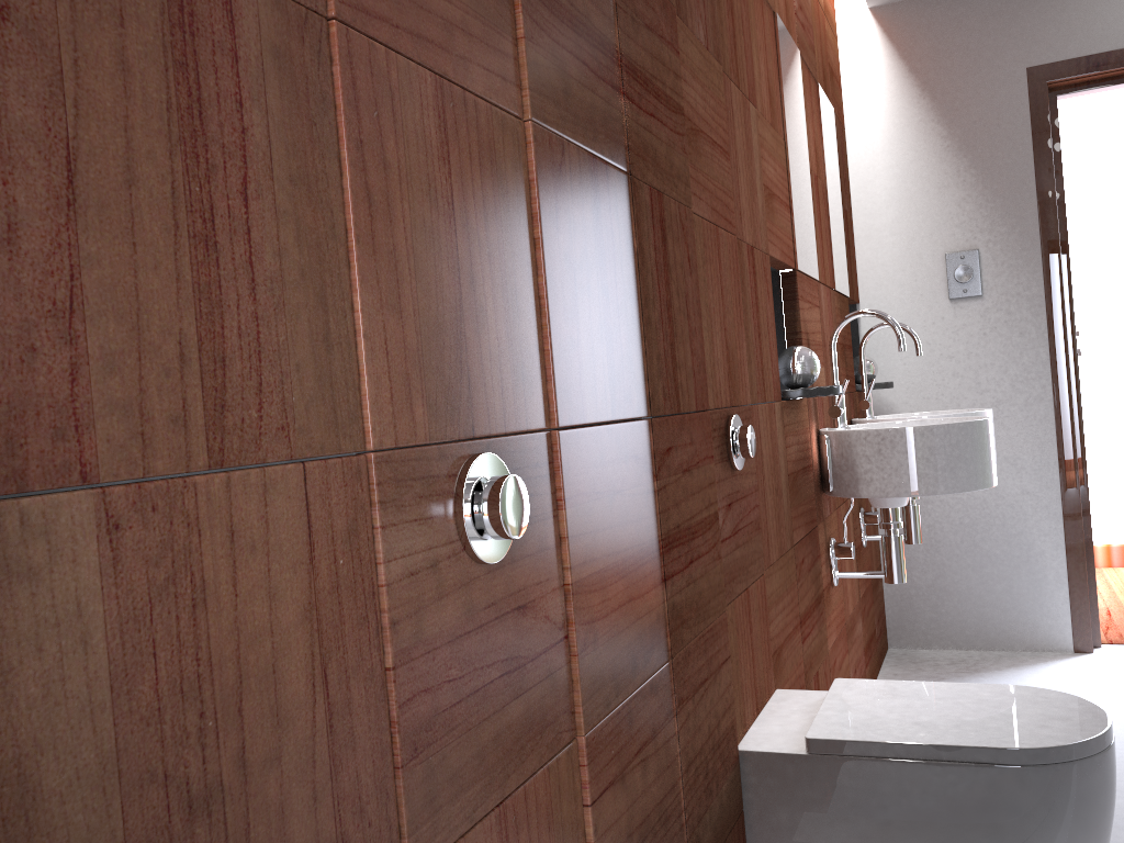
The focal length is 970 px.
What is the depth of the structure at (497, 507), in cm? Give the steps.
Edges: (490, 452), (490, 564)
Physical size ≈ 9.8 cm
Size in the image = 564 - 452 = 112 px
Distance from the camera = focal length · physical size / size in the image = 970 · 9.8 / 112 = 84.9 cm
